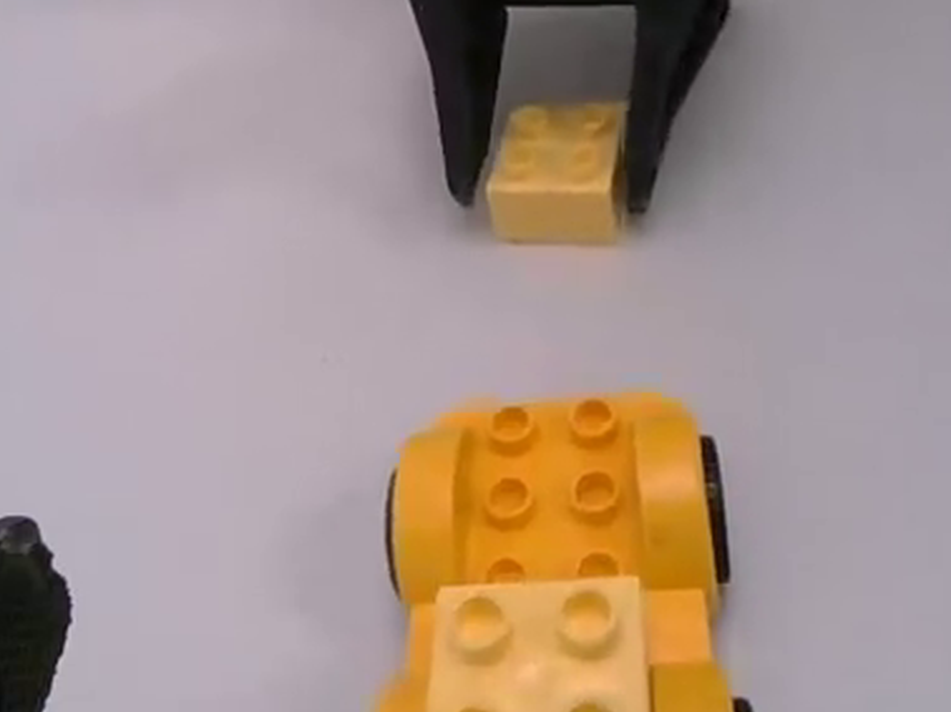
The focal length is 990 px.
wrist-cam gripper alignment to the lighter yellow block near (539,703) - Right: 2 millimeters and down: 49 millimeters.
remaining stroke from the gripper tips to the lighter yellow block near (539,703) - 23 millimeters.
